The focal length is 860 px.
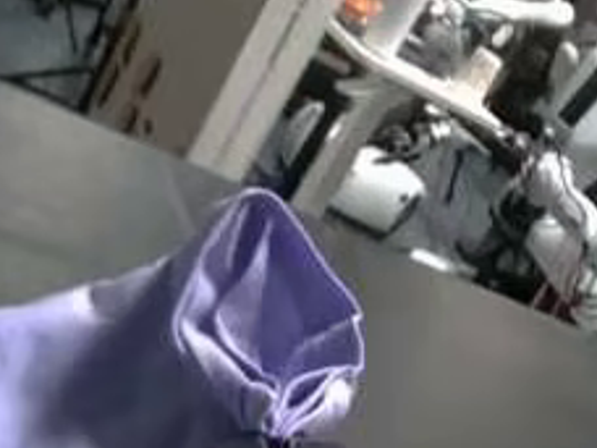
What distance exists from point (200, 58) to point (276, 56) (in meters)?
0.185

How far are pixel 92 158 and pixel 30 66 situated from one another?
2390mm

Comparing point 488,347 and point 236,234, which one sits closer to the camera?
point 236,234

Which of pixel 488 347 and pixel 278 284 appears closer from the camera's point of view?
pixel 278 284

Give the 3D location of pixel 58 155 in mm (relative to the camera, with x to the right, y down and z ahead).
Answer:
(-157, -44, 554)

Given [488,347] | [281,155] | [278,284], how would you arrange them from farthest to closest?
[281,155], [488,347], [278,284]

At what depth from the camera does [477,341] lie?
69.1cm

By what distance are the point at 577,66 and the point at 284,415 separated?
2.206 m

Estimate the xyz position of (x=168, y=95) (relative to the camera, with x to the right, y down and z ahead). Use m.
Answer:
(-0.245, -0.238, 1.599)

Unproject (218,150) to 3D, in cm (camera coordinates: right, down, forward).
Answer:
(-13.7, -12.2, 144.1)

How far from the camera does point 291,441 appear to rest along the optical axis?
231 mm

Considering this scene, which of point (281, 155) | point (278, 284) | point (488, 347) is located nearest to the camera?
point (278, 284)

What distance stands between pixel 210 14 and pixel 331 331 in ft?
4.384

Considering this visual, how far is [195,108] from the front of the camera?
4.801 ft

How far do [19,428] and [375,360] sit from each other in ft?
1.059

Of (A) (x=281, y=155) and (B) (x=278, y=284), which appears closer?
(B) (x=278, y=284)

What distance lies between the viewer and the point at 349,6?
5.446ft

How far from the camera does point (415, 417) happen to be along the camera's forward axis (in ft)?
1.757

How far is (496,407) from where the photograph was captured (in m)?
0.612

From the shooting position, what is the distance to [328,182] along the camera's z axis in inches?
68.72

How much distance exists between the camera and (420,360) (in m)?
0.606

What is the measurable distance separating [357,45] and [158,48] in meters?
0.449

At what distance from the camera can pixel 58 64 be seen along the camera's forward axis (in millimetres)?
2940
